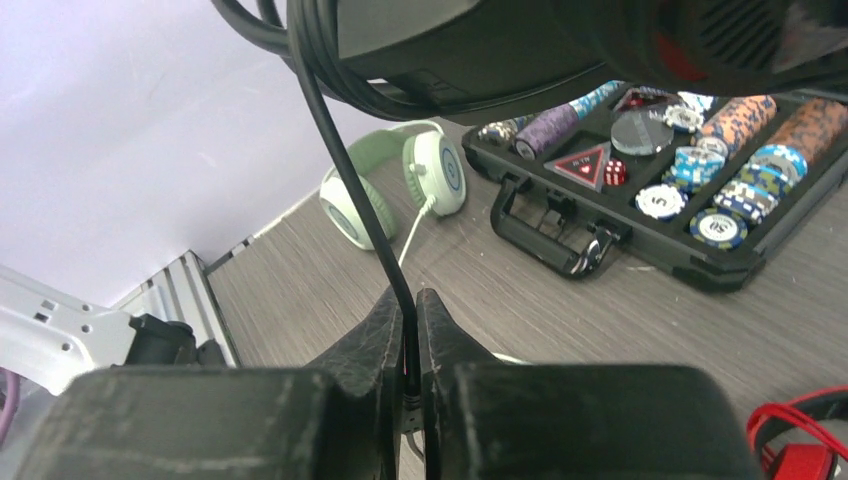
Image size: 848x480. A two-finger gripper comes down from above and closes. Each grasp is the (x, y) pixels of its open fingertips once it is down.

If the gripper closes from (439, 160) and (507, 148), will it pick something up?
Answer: No

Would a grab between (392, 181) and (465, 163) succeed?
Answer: Yes

